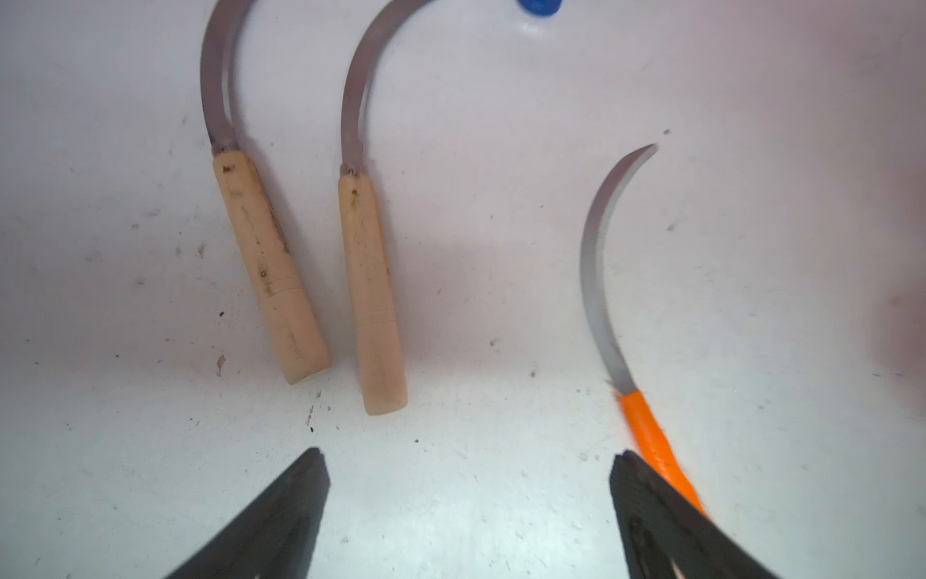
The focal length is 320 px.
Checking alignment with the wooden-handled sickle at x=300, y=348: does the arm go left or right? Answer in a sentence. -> Measured against the claw, the wooden-handled sickle at x=300, y=348 lies left.
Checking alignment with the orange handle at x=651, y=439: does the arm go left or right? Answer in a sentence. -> Measured against the claw, the orange handle at x=651, y=439 lies right.
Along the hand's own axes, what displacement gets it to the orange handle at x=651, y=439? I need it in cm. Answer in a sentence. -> The fingertips will meet the orange handle at x=651, y=439 after a gripper-frame move of 11.2 centimetres right, 7.7 centimetres down and 7.1 centimetres forward.
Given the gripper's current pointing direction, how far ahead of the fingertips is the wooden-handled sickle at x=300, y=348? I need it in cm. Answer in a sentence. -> Measured along the approach axis, the fingertips are short of the wooden-handled sickle at x=300, y=348 by 7.0 centimetres.
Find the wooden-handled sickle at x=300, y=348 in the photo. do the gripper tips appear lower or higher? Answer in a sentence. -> The gripper tips are lower in the photo.
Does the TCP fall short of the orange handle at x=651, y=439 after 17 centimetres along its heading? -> no
